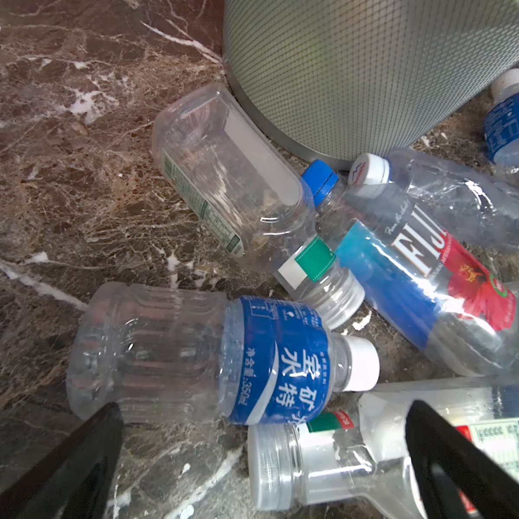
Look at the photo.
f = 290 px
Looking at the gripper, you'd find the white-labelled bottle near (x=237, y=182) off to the left in this shot.
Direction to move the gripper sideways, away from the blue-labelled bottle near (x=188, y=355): right.
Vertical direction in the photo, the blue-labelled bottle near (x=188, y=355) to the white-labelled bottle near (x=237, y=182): up.
